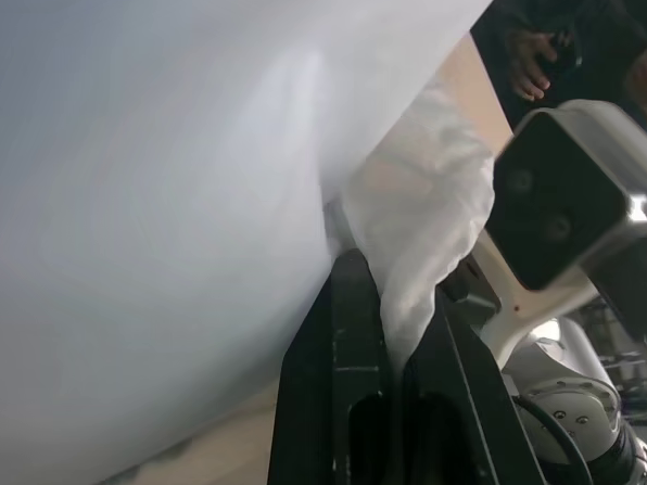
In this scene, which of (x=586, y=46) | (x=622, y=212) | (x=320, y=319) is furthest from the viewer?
(x=586, y=46)

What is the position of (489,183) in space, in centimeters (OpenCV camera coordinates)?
(3.5, -1.2, 8.9)

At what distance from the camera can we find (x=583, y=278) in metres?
0.107

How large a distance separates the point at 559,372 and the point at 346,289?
20.6cm

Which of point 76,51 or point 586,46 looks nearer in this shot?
point 76,51

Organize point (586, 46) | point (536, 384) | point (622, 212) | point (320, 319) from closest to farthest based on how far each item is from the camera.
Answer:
point (320, 319), point (622, 212), point (536, 384), point (586, 46)

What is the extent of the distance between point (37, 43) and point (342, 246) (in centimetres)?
6.7

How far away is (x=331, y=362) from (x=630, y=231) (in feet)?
0.252

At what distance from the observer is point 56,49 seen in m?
0.078

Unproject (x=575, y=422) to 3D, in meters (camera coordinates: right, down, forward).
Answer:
(0.133, 0.095, 0.222)

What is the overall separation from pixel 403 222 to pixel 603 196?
0.053 metres

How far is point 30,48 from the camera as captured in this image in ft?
0.252

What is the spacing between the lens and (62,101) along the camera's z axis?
7.9cm

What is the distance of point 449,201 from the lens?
0.082 m

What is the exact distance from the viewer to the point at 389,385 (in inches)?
2.40

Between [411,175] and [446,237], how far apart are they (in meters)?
0.020

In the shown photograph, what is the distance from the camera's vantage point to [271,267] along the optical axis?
0.069 meters

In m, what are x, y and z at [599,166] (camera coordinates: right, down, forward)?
(0.065, -0.018, 0.099)

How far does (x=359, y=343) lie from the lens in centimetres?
6.2

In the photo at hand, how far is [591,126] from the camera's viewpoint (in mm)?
106

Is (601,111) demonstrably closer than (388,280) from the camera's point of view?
No

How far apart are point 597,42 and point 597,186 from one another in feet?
3.298

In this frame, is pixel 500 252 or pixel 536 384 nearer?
pixel 500 252
